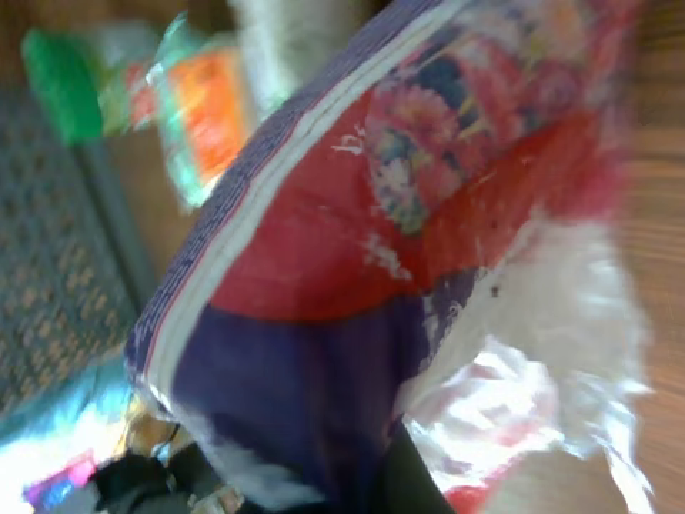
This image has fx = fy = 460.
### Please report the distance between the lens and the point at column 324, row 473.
About 6.4 centimeters

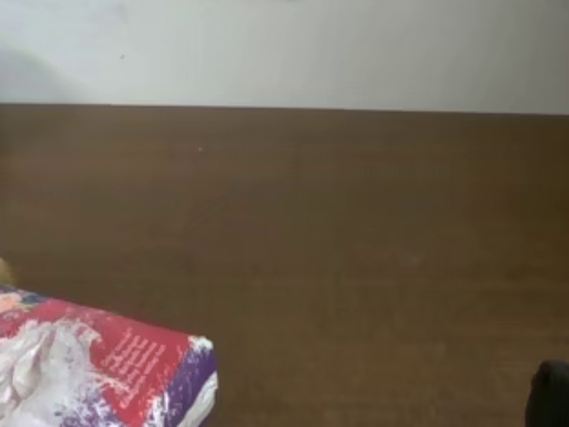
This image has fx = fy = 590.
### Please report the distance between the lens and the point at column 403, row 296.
About 38.9 centimeters

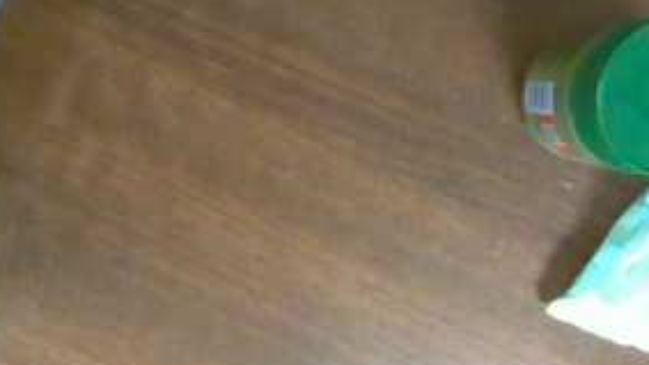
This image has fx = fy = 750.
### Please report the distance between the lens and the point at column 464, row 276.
About 41.2 centimeters

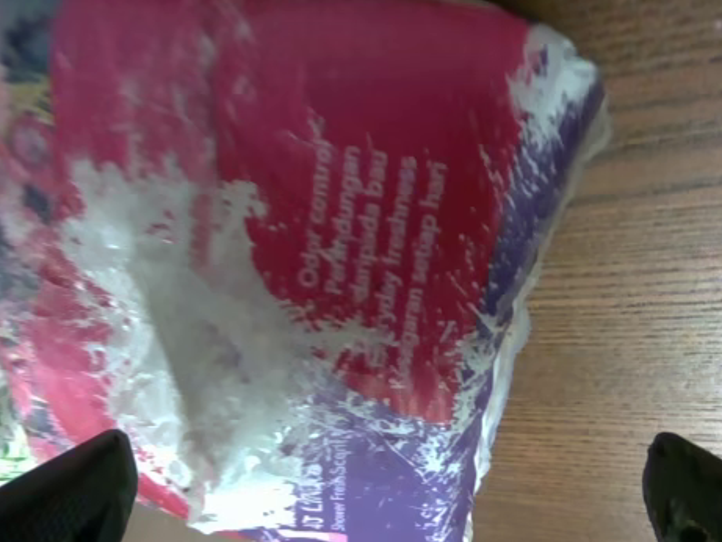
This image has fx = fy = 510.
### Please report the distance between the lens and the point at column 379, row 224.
About 7.5 centimeters

